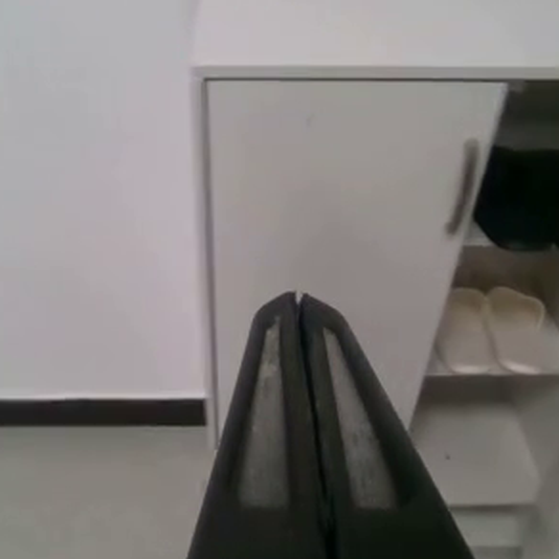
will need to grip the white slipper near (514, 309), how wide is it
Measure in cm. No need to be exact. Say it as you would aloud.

Eight centimetres

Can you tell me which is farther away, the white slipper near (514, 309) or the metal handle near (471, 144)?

The white slipper

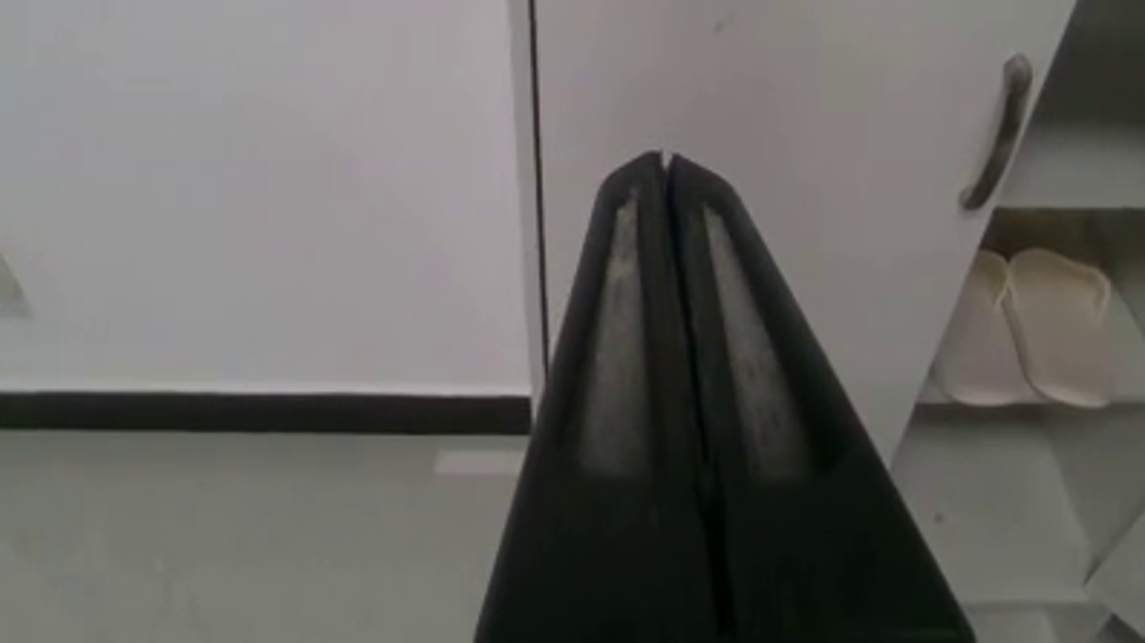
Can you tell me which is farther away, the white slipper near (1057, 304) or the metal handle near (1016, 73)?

The white slipper

